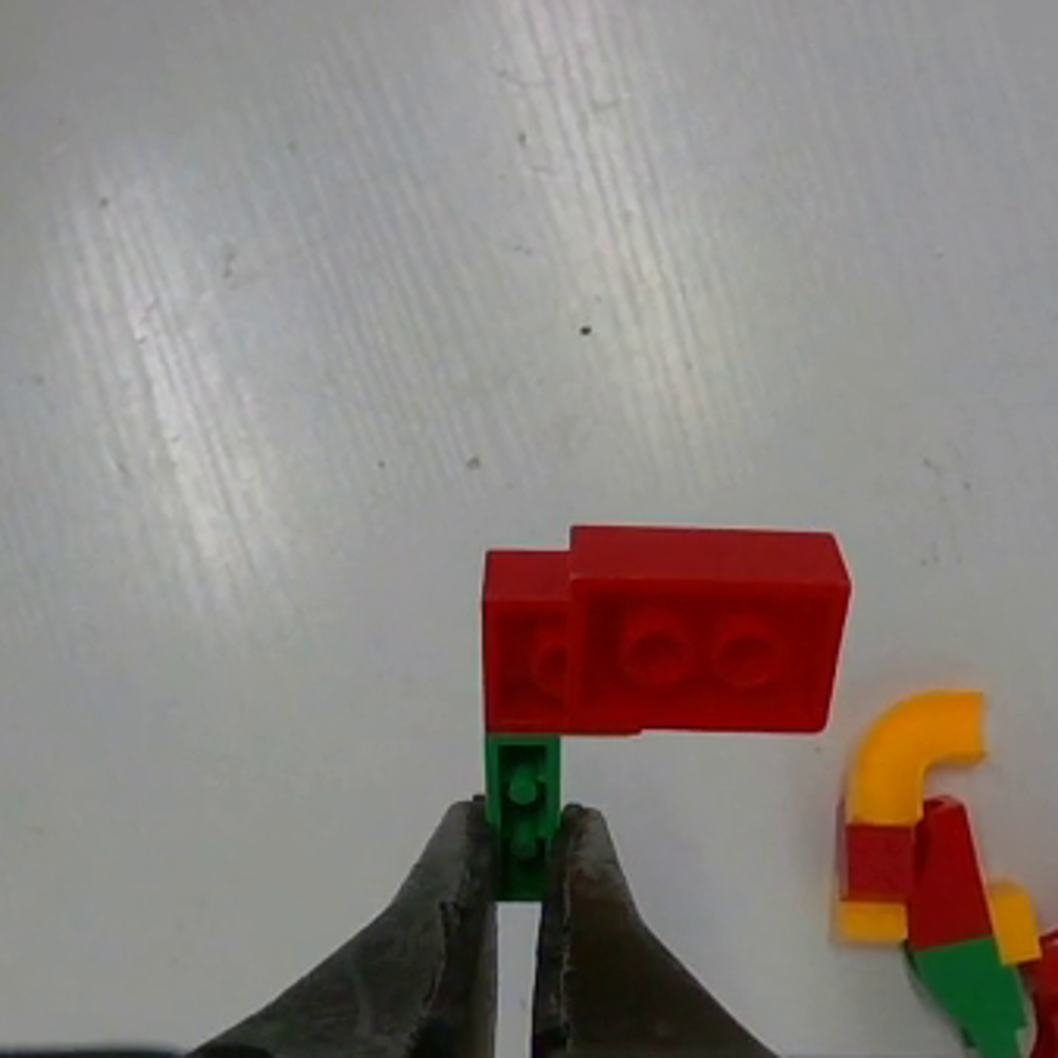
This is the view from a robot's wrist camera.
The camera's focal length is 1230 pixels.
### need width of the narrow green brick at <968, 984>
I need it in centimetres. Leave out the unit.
1.9

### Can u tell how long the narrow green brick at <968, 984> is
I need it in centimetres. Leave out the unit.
3.0

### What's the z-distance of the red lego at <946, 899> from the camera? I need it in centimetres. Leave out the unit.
28.7

